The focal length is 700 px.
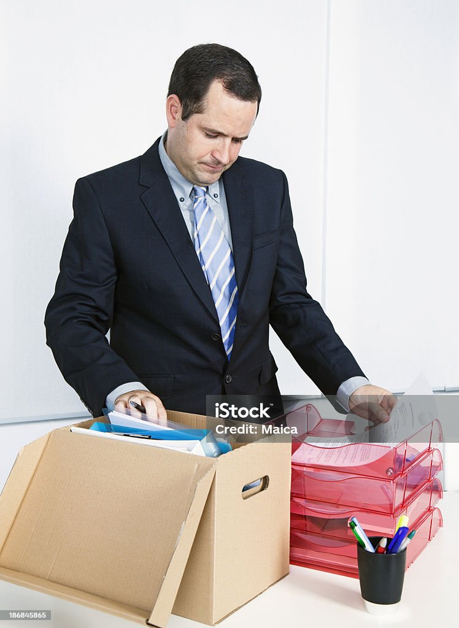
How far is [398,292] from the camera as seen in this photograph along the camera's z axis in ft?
9.59

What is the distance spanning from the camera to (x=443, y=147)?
9.59 feet

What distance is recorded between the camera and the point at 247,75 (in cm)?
164

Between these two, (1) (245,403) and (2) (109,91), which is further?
(2) (109,91)

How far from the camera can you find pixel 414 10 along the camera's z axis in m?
2.84

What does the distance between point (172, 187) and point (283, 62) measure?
1.09 metres

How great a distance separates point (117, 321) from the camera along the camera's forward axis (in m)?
1.87

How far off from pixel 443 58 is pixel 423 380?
6.58 ft

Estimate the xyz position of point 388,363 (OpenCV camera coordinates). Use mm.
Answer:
(667, 210, 2938)

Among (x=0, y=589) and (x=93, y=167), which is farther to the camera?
(x=93, y=167)

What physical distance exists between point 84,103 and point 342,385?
4.41 feet

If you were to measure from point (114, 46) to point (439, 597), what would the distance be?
2.03m

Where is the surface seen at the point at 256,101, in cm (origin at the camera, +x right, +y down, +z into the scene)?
(7, -51, 169)

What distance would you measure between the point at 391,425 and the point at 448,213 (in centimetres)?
187

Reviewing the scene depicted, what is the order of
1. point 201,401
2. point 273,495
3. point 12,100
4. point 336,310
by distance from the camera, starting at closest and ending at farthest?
point 273,495 < point 201,401 < point 12,100 < point 336,310

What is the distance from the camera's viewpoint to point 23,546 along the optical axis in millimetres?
1045

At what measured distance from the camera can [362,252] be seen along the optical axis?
2.85 metres

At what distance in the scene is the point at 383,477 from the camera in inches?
44.0

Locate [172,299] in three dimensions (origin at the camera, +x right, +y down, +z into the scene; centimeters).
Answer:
(-15, -4, 178)

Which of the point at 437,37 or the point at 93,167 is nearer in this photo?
the point at 93,167

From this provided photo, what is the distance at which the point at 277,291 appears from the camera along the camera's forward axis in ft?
6.46

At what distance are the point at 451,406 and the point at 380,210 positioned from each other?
0.92 metres

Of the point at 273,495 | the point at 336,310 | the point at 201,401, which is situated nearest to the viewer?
the point at 273,495
